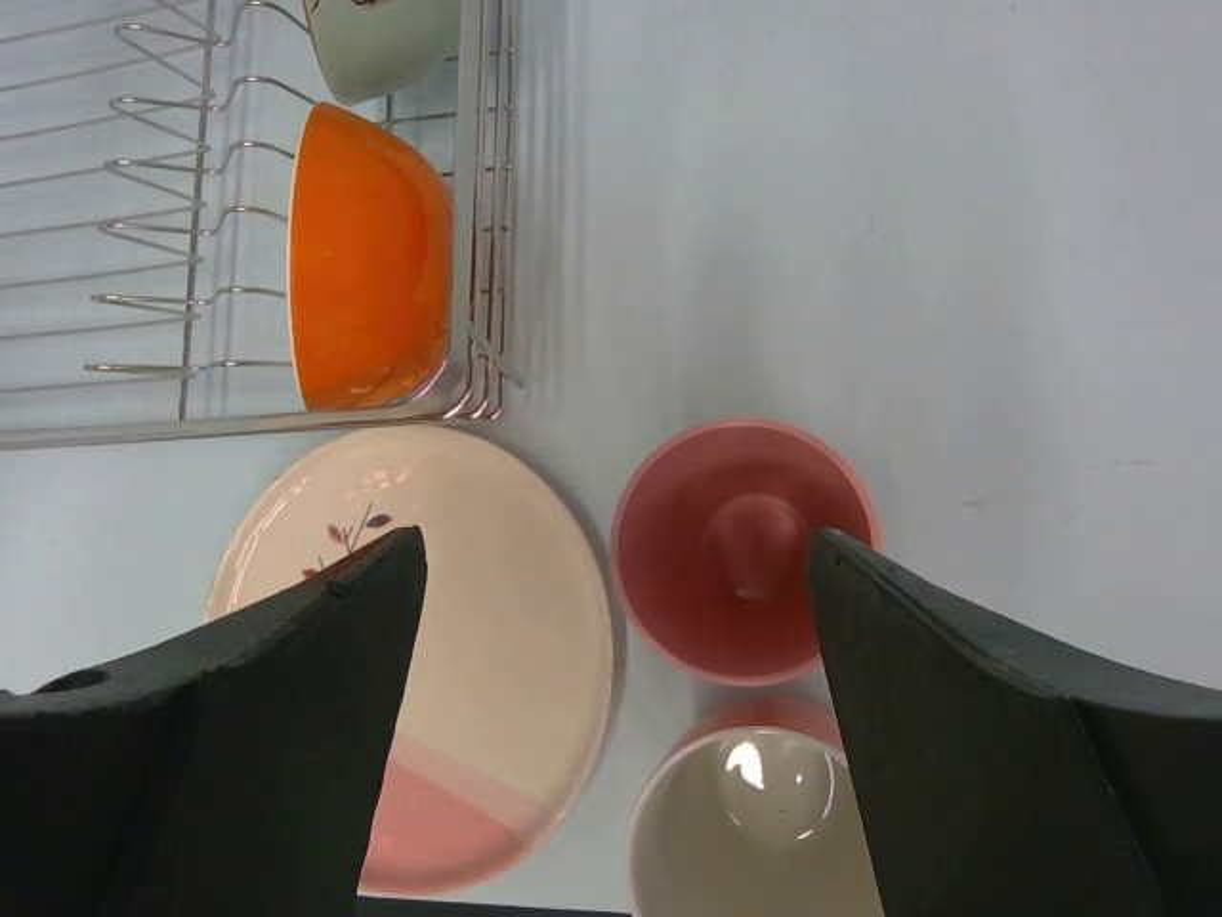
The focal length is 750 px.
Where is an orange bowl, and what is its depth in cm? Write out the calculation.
Pixel: (371, 218)
Edge pixels: (370, 123), (370, 405)
Size in the image = 405 − 123 = 282 px
Real size ≈ 9.5 cm
Depth = focal length × real size ÷ size in the image = 750 × 9.5 ÷ 282 = 25.3 cm
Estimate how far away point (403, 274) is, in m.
0.248
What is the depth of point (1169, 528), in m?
0.280
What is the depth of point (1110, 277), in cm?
29.5
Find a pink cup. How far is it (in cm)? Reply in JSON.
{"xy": [718, 514], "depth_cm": 31.7}
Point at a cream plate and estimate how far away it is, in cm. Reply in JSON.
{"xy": [506, 702], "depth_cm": 33.2}
